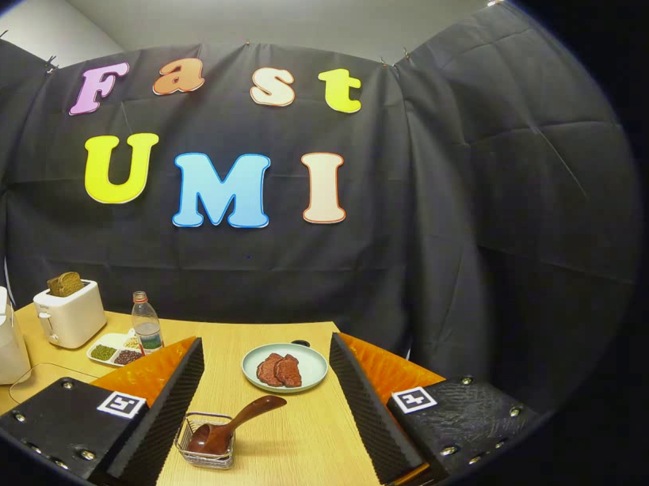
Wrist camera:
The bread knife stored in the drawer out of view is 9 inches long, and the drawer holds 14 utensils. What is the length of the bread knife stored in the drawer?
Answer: The bread knife is 9 inches long.
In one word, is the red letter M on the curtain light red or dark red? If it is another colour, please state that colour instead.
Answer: Blue
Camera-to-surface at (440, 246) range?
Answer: 0.846 metres
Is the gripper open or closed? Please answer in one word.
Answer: Open
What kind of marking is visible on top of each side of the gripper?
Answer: A black-and-white square marker
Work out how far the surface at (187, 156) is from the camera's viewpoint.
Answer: 0.789 metres
